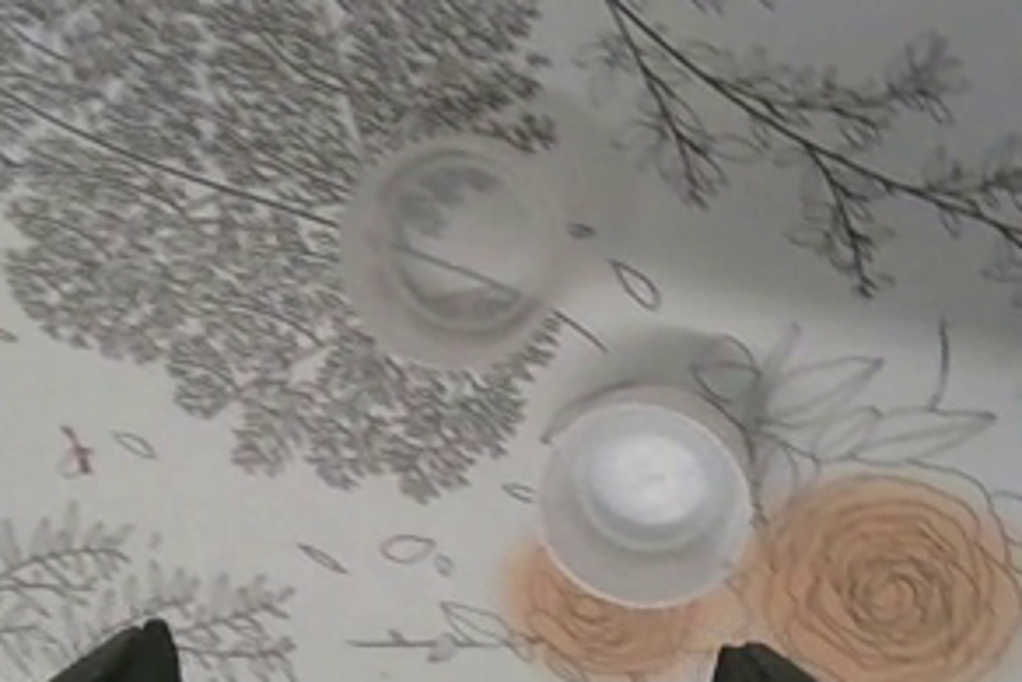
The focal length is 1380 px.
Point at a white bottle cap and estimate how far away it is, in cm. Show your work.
Pixel: (642, 498)
Edges: (645, 389), (645, 606)
Apparent size = 606 − 389 = 217 px
True size ≈ 3.1 cm
Distance from the camera = focal length × true size ÷ apparent size = 1380 × 3.1 ÷ 217 = 19.7 cm
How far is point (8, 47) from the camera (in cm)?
21.1
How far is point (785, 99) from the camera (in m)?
0.185
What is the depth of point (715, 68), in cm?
18.6
